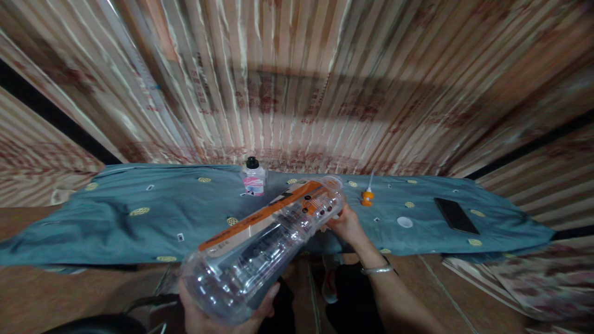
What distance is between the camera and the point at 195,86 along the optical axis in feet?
2.343

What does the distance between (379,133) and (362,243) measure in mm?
966

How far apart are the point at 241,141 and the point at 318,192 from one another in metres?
1.001

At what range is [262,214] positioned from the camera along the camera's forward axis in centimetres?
16.9

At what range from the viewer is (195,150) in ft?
3.457

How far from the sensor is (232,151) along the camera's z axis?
110.4 centimetres

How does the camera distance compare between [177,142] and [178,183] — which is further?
[177,142]

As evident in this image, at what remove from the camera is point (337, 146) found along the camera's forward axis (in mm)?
1088

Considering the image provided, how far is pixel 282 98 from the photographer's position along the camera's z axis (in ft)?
2.593

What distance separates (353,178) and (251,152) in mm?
782

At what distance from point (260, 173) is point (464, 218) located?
74.4 cm

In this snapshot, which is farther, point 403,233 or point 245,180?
point 403,233

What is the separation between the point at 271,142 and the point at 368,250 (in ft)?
3.156

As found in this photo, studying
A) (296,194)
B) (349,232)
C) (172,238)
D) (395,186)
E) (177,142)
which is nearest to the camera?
(296,194)

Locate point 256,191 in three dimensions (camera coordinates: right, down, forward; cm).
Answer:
(-10.9, 8.4, 45.4)

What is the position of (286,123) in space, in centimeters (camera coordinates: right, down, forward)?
(-3.7, -39.8, 93.7)

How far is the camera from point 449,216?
529 millimetres

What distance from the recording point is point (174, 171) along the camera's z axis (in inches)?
20.77

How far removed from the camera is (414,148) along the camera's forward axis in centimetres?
108.9

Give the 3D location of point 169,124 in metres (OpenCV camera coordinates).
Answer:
(-0.711, -0.355, 0.859)

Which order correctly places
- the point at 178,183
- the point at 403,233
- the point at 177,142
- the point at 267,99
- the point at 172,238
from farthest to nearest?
the point at 177,142, the point at 267,99, the point at 178,183, the point at 403,233, the point at 172,238

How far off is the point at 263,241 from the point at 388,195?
0.589 m

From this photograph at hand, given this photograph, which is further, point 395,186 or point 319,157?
point 319,157
